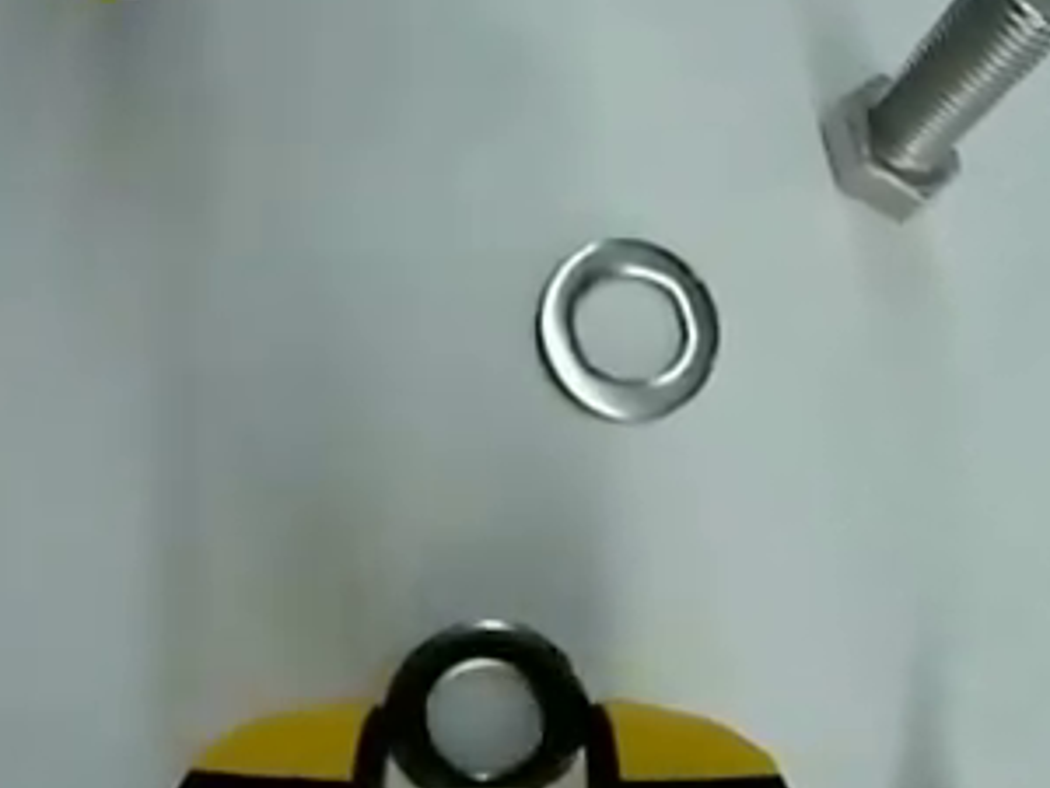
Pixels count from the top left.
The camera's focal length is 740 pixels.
distance between the large bolt at [894, 131] and the small washer at [614, 260]:
6.7 cm
the small washer at [614, 260] depth estimate:
14.2 cm
the small washer at [614, 260] real width:
3.5 cm
